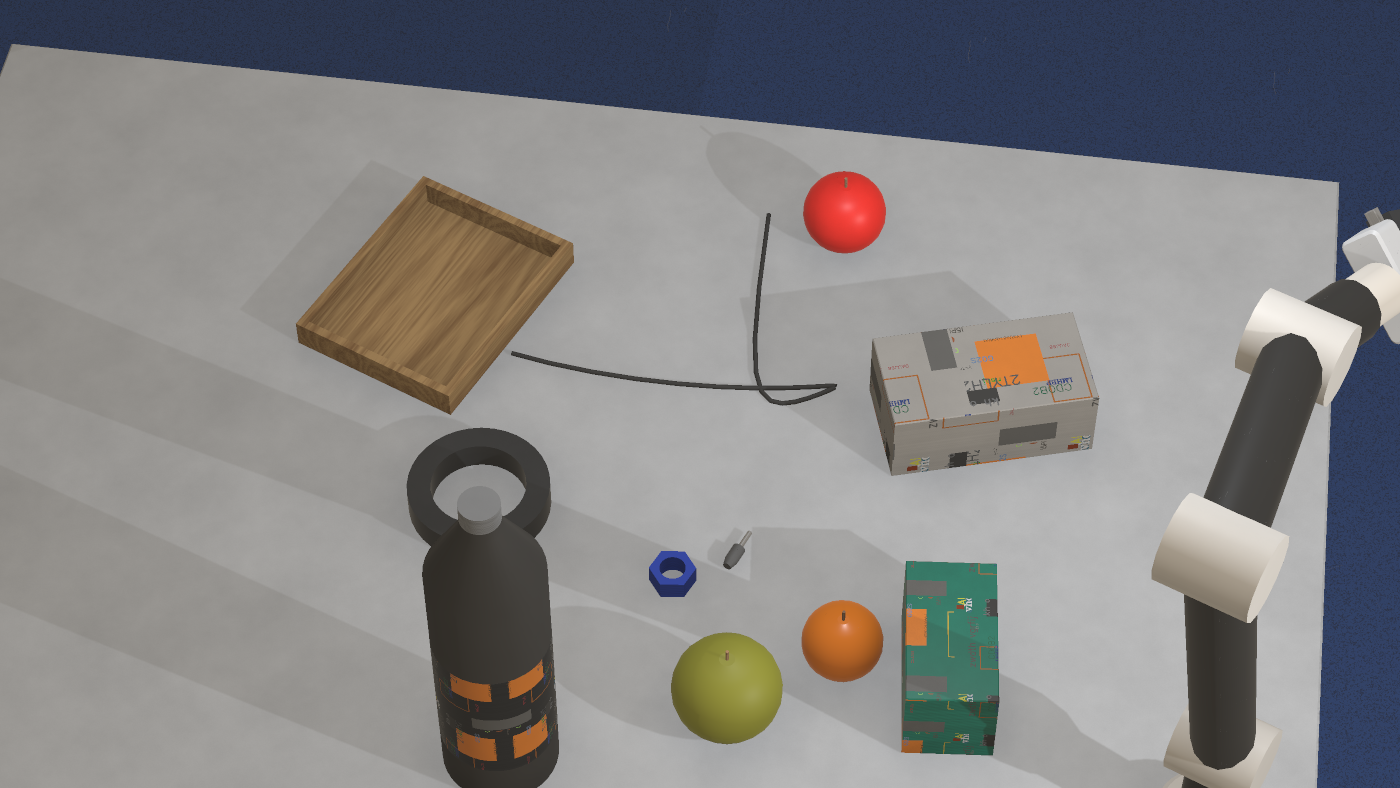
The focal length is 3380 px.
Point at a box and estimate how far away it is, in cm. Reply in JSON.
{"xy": [983, 393], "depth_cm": 268.0}
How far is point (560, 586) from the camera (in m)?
2.647
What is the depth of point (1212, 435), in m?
2.739
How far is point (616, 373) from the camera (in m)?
2.776
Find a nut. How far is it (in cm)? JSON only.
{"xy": [672, 563], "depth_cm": 265.0}
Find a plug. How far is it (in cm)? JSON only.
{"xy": [736, 552], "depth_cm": 265.5}
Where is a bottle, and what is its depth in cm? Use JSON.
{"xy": [491, 648], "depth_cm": 237.0}
